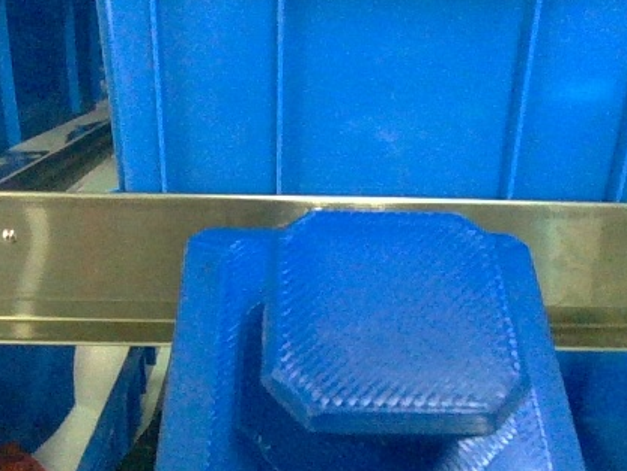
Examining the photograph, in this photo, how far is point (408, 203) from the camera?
0.33 meters

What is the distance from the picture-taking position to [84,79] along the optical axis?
72.4cm

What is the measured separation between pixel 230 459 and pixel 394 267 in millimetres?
27

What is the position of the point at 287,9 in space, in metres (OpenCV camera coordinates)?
(-0.013, -0.112, 0.309)

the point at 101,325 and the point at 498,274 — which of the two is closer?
the point at 498,274

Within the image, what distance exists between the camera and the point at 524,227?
0.34 m

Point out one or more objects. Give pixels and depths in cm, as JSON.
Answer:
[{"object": "tall blue ribbed crate", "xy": [397, 50], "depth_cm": 32.1}]

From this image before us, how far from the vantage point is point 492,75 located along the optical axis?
32.8 centimetres

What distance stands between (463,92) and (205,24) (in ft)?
0.46

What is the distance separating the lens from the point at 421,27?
12.49 inches

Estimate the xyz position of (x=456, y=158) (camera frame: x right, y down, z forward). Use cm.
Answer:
(7.9, -4.2, 34.5)

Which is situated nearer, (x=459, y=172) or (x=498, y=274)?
(x=498, y=274)

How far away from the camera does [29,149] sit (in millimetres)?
472

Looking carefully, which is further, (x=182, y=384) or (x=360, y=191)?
(x=360, y=191)

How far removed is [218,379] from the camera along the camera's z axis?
63 millimetres

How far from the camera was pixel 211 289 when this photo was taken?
2.69 inches

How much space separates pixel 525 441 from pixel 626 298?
0.34 metres
